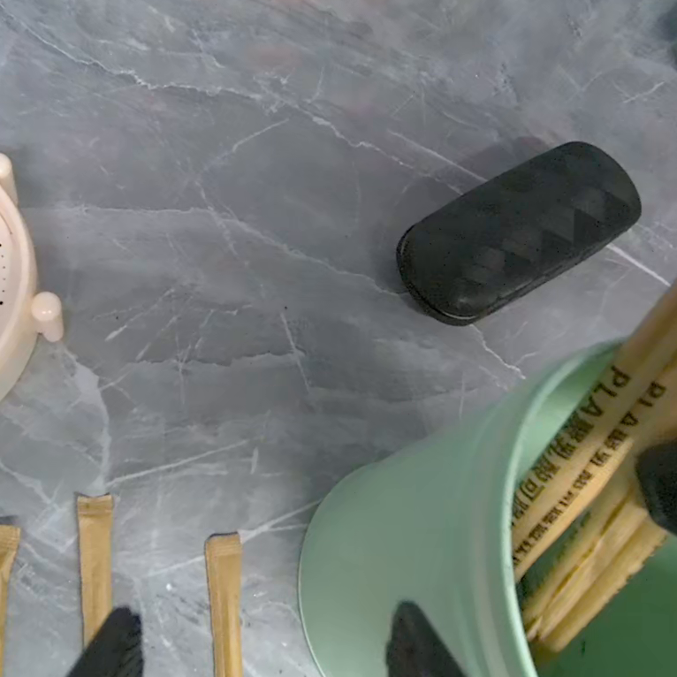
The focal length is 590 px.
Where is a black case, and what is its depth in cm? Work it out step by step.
Location: (541, 215)
Edges: (488, 180), (545, 280)
Span in the image = sqrt((545 - 488)^2 + (280 - 180)^2) = 115 px
Real span: about 5.8 cm
Depth = focal length * real span / span in the image = 590 * 5.8 / 115 = 29.8 cm
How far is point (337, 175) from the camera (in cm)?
34.4
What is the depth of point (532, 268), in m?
0.31
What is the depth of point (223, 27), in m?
0.37
